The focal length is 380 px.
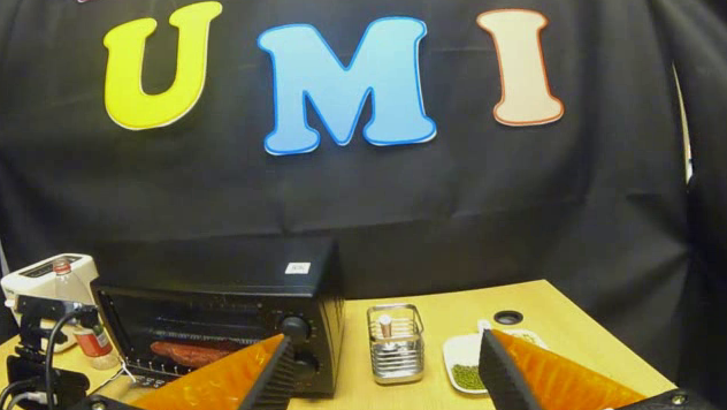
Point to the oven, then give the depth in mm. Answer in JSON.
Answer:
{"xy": [227, 305], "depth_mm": 401}

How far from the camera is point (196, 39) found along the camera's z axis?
0.680 m

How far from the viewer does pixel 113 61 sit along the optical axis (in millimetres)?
682

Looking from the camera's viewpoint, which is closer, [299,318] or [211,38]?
[299,318]

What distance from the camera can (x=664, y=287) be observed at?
0.646 m

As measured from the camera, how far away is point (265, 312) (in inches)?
15.72

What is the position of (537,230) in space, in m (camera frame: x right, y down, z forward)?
(0.368, 0.066, 0.723)

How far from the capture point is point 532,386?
0.094 meters

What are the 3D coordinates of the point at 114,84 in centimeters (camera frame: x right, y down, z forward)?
(-59.8, -31.2, 69.2)

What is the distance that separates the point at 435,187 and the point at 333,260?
28.5 centimetres

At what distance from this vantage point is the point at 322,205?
2.424ft

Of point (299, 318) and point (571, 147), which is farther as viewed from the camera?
point (571, 147)

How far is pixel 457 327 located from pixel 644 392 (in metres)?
0.343

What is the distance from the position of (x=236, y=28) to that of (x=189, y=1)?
167 mm

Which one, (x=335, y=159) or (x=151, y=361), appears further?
(x=335, y=159)

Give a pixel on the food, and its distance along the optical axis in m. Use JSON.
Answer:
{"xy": [192, 354], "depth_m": 0.419}

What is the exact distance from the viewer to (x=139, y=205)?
0.746 metres

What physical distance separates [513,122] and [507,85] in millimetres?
89

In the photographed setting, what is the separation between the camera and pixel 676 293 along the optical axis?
0.637 meters
